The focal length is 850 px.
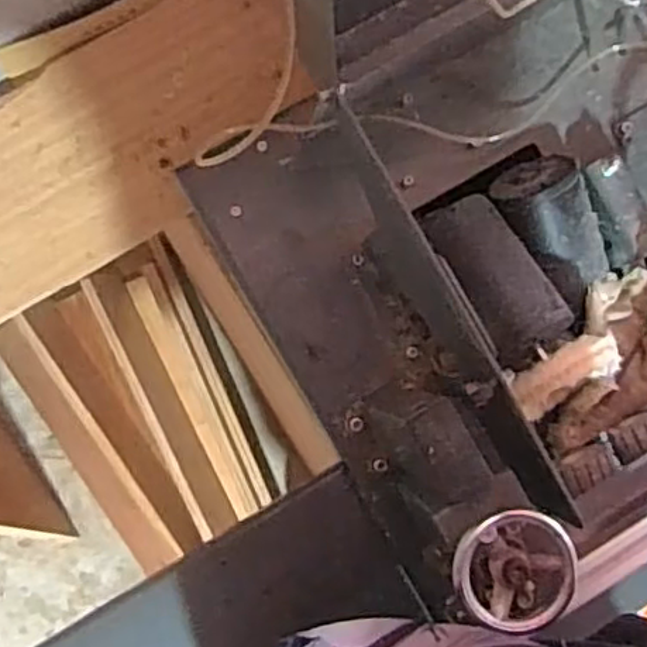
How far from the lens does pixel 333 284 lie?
70.8 cm

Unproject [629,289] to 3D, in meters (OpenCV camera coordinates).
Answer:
(0.266, -0.029, 0.726)

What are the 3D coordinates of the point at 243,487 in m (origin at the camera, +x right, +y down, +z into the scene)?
(-0.123, 0.251, 1.290)

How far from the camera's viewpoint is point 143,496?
1.280 metres

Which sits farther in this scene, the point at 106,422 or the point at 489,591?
the point at 106,422

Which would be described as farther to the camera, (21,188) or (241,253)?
(21,188)

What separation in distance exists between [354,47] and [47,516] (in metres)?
0.969

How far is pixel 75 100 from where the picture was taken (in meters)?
0.806

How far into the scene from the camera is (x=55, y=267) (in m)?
0.795

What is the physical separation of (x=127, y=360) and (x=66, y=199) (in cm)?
52.3

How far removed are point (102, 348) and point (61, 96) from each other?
585 millimetres

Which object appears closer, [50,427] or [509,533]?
[509,533]

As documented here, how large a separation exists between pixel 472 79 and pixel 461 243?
17.5 centimetres

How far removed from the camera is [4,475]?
4.178 feet

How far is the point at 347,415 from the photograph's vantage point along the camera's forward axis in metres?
0.700

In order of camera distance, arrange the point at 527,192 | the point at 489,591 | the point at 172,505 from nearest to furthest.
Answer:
the point at 489,591, the point at 527,192, the point at 172,505

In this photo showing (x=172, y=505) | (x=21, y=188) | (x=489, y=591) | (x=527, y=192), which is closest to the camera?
(x=489, y=591)

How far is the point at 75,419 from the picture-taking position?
130.1cm

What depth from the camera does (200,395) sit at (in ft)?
4.268

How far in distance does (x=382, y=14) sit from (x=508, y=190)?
7.58 inches

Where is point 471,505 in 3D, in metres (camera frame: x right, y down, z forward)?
(0.090, 0.111, 0.506)

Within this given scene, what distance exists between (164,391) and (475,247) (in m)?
0.797

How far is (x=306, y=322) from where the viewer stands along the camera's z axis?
708 mm
